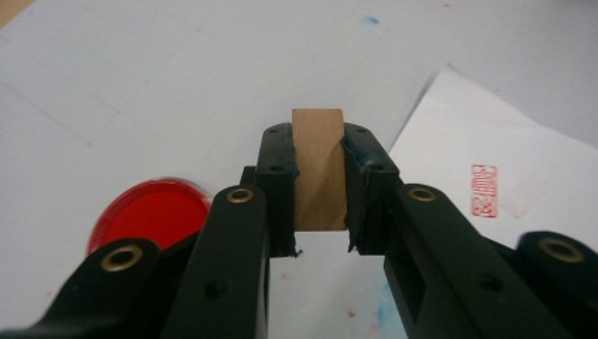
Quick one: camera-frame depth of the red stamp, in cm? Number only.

18.5

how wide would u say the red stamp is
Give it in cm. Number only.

1.5

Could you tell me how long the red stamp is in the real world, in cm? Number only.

3.2

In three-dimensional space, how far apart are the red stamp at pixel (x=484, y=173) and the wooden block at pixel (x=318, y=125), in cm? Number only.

14.0

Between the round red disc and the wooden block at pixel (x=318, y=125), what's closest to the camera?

wooden block

